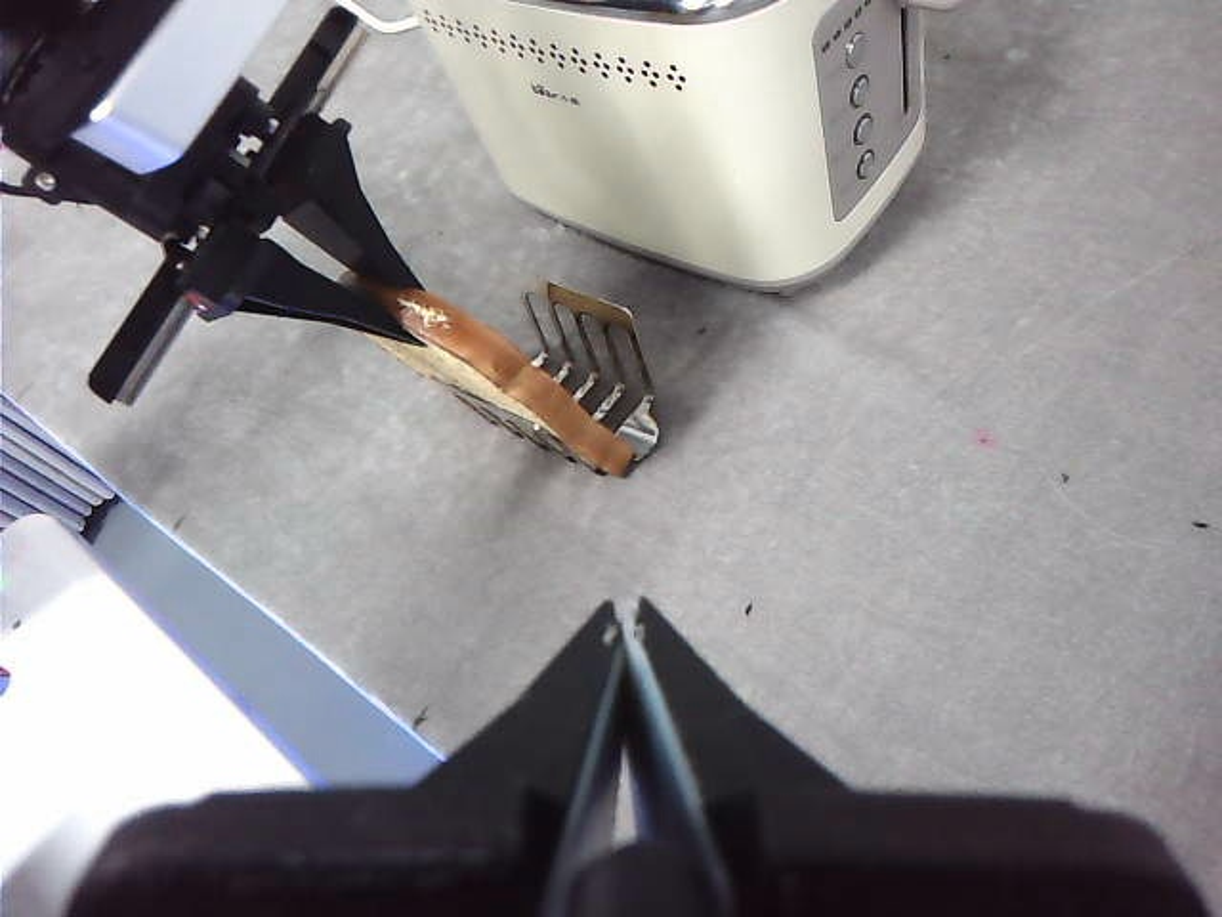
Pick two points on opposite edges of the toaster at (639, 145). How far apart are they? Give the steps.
Physical span: about 24.4 cm
Edge pixels: (485, 145), (921, 145)
Span in pixels = 921 - 485 = 436 px
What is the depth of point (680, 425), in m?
0.447
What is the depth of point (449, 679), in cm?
41.1
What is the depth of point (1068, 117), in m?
0.474
